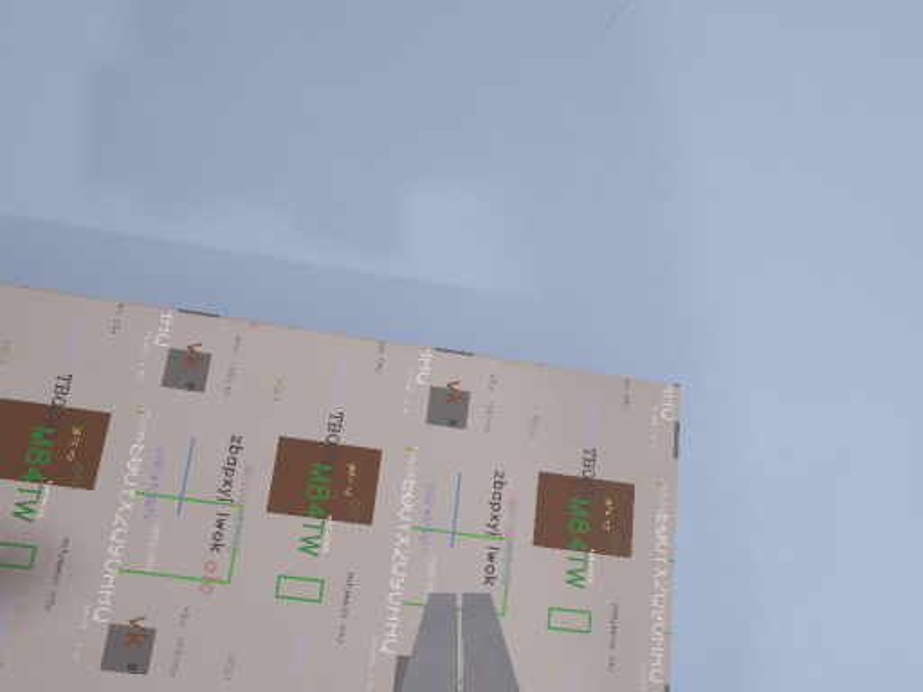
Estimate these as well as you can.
For the next grasp on the book, shift left or shift right?
a: left b: right
a
how much to nudge the hand left or right for the surface at (741, 431)
a: left by 0.074 m b: right by 0.074 m
b
Estimate the sideways and vertical offset of the surface at (251, 363) from the gripper's line of sight.
a: left by 0.046 m / up by 0.013 m b: right by 0.046 m / up by 0.013 m
a
Is the gripper's aim off the surface at (134, 509) by no more than 0.05 m?
a: Yes b: No
b
How far forward of the tool tip is the surface at (741, 431), along the tool axis?
a: 0.213 m b: 0.101 m c: 0.309 m d: 0.147 m
b
